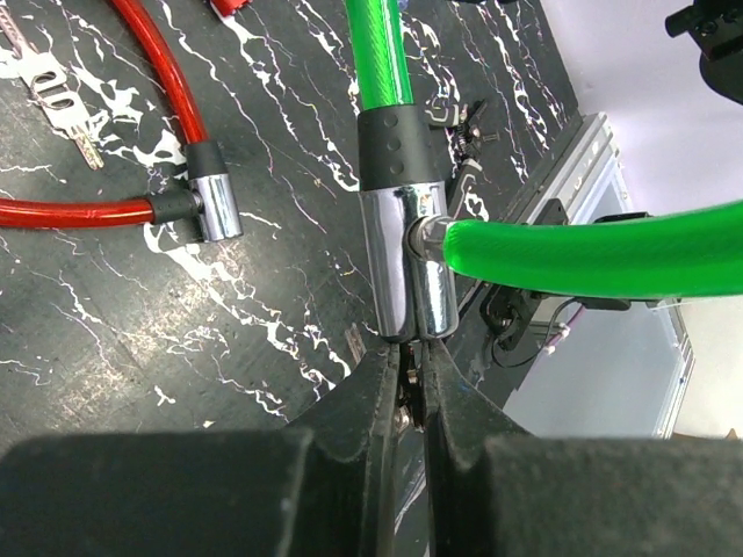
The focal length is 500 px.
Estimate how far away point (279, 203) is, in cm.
36.0
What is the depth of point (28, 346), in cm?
25.7
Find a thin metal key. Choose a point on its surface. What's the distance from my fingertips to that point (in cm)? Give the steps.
Where the fingertips would meet: at (410, 343), depth ≈ 14.9 cm
Thin metal key: at (38, 69), depth ≈ 25.8 cm
Forward = object depth − fingertip depth = 25.8 − 14.9 = 10.9 cm
Right of the fingertips ≈ -19.5 cm
Down from the fingertips ≈ -12.9 cm
Distance = √(forward² + right² + down²) = √(10.9² + (-19.5)² + (-12.9)²) = 25.8 cm
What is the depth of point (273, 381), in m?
0.357
